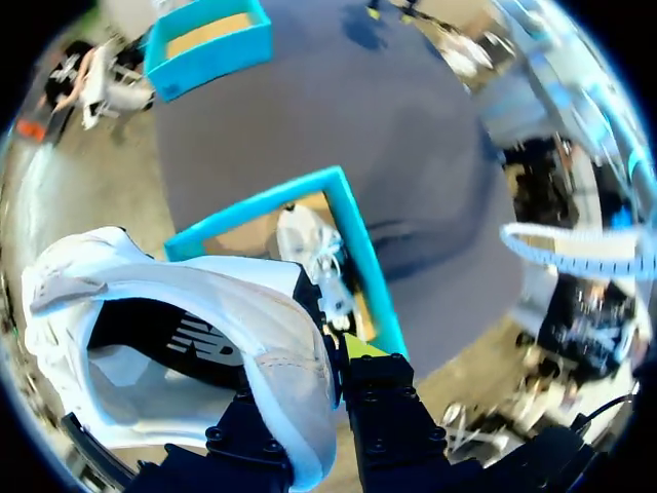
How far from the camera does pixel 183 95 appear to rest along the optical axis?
14.21 inches

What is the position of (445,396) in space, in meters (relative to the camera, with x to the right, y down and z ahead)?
(1.155, 1.419, 1.535)

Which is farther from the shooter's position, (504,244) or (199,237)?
(504,244)

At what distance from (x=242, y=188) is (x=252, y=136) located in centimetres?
12.3

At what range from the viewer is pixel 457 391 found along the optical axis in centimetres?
156.3

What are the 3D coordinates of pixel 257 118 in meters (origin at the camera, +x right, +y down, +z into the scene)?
(-0.157, -0.300, 0.405)

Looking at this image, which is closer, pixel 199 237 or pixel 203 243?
pixel 199 237

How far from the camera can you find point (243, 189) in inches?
16.26

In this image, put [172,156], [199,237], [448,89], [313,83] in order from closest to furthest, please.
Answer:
[199,237] < [172,156] < [313,83] < [448,89]

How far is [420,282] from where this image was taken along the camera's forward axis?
1.630 feet

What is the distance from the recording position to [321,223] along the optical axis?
376 mm

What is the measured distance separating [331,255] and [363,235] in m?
0.073

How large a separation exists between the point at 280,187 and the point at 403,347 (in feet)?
1.104

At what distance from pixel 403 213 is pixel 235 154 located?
40.0 cm

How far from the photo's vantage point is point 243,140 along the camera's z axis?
40.4cm

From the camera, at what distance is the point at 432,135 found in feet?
1.575

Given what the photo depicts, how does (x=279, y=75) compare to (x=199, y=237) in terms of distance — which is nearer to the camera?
(x=199, y=237)

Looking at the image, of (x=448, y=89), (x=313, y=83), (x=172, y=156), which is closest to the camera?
(x=172, y=156)

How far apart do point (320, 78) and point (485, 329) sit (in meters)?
0.908

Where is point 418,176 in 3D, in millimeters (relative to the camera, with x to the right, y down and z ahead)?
(225, -186, 478)

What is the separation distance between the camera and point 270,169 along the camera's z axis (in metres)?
0.420

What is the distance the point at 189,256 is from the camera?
32.9 cm

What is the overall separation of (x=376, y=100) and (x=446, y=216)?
0.352m
